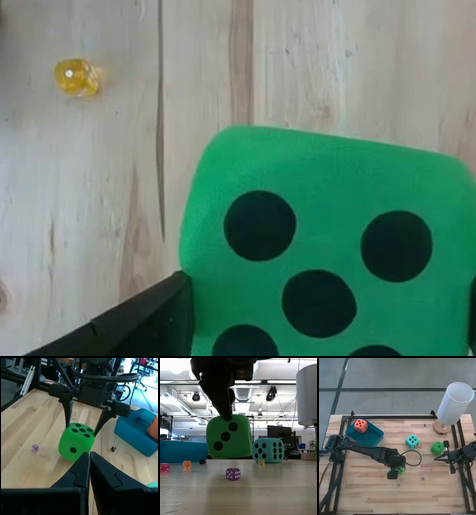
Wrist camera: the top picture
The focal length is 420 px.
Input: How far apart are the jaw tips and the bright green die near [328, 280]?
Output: 11mm
